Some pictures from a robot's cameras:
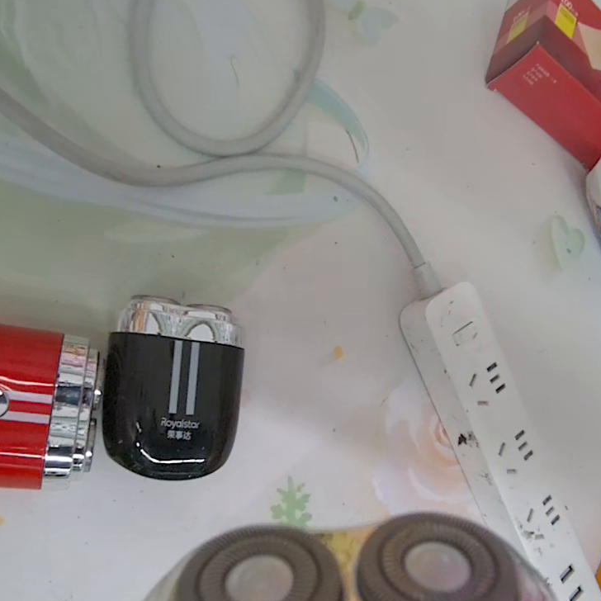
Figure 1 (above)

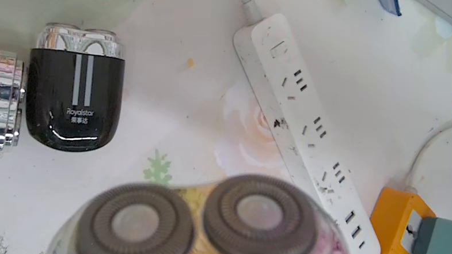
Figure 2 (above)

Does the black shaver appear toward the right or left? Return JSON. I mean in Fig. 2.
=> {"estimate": "left"}
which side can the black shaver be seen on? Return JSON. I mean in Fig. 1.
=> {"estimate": "left"}
